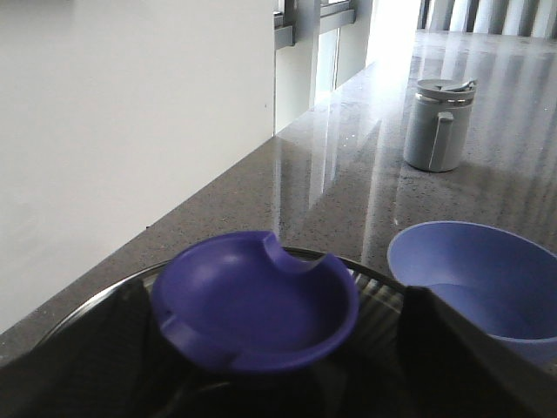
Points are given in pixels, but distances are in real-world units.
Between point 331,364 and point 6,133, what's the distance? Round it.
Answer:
It comes to 30 centimetres.
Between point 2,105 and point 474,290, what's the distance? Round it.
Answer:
It comes to 42 centimetres.
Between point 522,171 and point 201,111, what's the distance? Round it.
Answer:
It comes to 49 centimetres.
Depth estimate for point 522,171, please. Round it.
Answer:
About 66 centimetres from the camera.
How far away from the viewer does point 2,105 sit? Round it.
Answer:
Approximately 31 centimetres.
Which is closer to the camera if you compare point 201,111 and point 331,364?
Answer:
It's point 331,364.
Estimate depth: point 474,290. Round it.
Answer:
It's 40 centimetres away.
